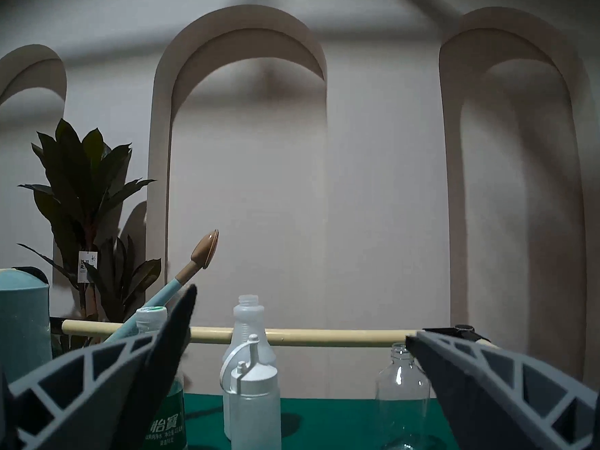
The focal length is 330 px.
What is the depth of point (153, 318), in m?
0.336
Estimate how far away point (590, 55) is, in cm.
134.2
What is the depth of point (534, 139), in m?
1.526
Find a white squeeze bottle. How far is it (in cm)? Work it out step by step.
Location: (256, 420)
Edges: (230, 415), (280, 414)
Apparent size = √((280 − 230)² + (415 − 414)²) = 50 px
Real size ≈ 4.9 cm
Distance from the camera = focal length × real size ÷ apparent size = 330 × 4.9 ÷ 50 = 32.3 cm
